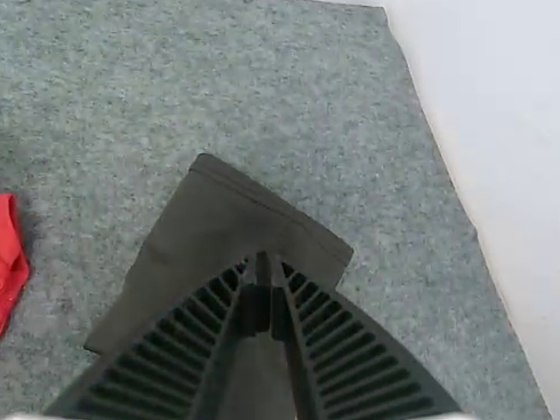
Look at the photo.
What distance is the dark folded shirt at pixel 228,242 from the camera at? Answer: I'd estimate 0.400 metres.
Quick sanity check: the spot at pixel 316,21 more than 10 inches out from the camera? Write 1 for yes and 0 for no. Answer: 1
